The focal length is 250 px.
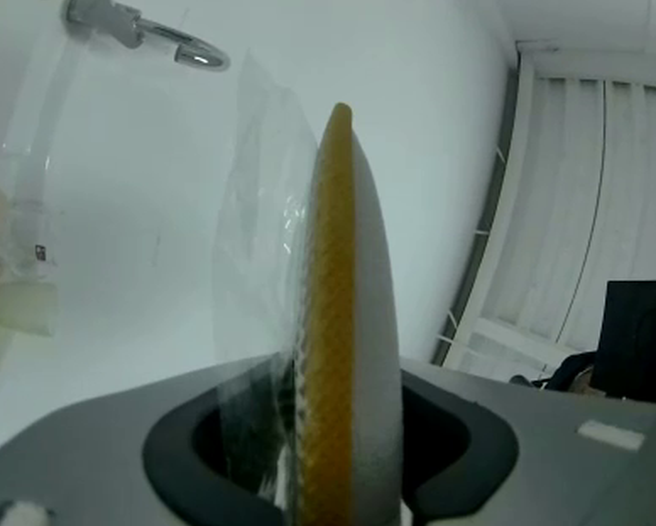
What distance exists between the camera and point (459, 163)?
1.134 m

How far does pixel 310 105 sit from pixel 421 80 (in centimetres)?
53.9

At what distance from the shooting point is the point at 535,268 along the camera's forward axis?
4.712 feet

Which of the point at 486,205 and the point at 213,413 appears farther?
the point at 486,205

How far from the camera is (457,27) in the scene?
813mm

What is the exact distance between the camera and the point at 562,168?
4.254ft

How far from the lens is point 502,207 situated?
1.461 m

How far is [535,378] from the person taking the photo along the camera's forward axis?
1348 millimetres

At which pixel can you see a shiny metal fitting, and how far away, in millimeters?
[137,29], 201 millimeters

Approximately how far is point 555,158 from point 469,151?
84.3 centimetres

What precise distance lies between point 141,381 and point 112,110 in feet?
1.735

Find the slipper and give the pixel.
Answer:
[366, 364]

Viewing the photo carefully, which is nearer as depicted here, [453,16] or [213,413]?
[213,413]

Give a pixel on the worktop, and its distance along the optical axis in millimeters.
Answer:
(349, 9), 476 millimeters

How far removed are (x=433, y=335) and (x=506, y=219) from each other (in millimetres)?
910

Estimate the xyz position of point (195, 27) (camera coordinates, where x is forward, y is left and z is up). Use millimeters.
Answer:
(308, 237, 405)

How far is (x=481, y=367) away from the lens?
1578mm

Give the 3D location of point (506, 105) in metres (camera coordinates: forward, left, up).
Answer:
(1.436, -1.327, 1.136)

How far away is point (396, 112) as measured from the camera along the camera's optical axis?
28.43 inches

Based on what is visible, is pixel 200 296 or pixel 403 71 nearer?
pixel 200 296
